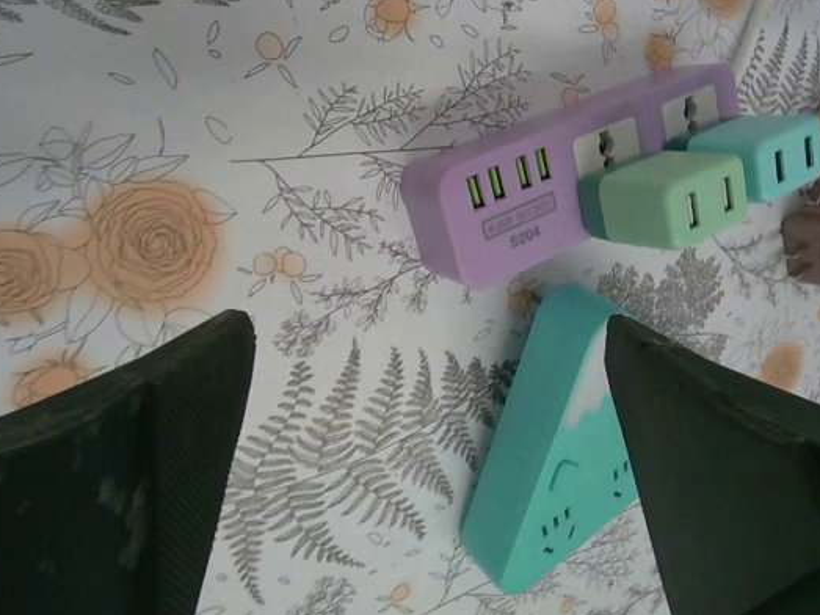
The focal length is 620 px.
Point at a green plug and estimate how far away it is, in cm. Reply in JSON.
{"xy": [663, 203], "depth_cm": 20.6}
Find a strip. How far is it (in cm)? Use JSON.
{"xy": [510, 200], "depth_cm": 23.0}
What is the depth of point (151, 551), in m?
0.096
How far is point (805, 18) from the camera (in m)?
0.337
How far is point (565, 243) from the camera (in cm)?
24.5
